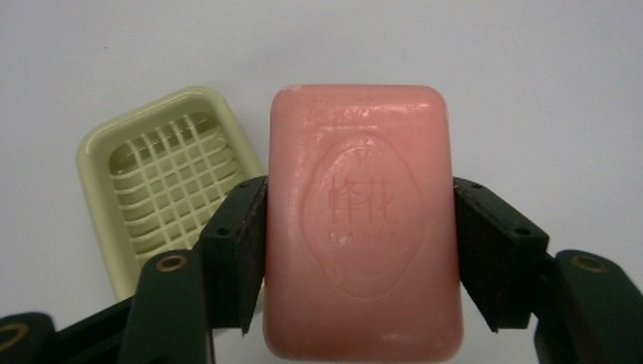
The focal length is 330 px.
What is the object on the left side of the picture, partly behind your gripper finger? It is a pale green soap dish with a grid-like bottom.
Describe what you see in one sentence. My black gripper fingers are holding a pink bar of soap above a pale surface, with a light green slotted dish lying behind it.
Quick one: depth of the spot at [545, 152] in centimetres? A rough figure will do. ~20 centimetres.
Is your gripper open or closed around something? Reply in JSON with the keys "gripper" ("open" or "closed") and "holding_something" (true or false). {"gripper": "closed", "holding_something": true}
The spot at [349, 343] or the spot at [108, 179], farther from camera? The spot at [108, 179].
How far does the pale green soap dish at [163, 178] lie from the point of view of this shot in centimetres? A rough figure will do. ~18 centimetres.
